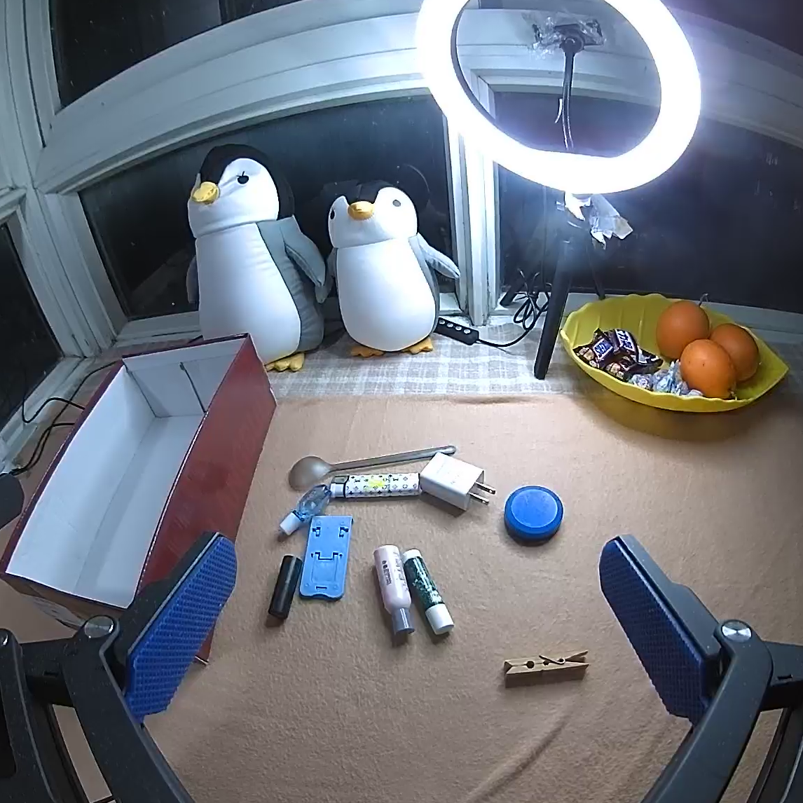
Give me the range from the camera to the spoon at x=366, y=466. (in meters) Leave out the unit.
0.422

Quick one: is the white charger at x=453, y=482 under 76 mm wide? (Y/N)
Y

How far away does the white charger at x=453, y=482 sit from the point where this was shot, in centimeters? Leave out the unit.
37.0

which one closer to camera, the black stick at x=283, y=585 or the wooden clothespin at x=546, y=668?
wooden clothespin

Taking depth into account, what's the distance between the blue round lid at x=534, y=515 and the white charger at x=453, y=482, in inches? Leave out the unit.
3.0

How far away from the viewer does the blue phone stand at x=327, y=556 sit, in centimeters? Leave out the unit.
34.5

